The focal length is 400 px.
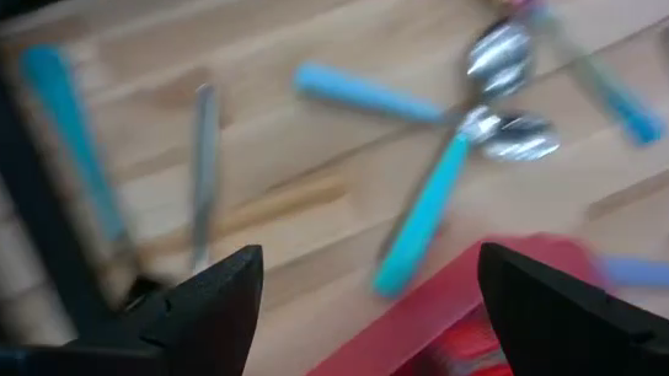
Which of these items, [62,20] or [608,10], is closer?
[62,20]

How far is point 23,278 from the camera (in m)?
0.224

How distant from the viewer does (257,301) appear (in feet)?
0.326

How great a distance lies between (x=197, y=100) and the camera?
232mm

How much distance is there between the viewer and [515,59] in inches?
9.83

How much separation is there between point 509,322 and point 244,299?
6.1 centimetres

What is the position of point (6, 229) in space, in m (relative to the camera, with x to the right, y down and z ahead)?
(-0.184, 0.023, 0.222)

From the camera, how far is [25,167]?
0.681 ft

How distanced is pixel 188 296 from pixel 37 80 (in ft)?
0.708

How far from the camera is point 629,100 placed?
268 millimetres

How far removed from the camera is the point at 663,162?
0.900 feet

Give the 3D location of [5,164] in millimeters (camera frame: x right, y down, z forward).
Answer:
(-170, -12, 204)

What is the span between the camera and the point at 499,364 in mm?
181

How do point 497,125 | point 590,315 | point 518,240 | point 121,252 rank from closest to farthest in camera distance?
point 590,315 → point 518,240 → point 121,252 → point 497,125

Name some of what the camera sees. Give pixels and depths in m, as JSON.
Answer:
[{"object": "spoons", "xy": [498, 60], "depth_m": 0.245}]

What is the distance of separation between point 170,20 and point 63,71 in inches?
2.58

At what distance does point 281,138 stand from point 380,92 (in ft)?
0.215

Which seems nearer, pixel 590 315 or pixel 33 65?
pixel 590 315
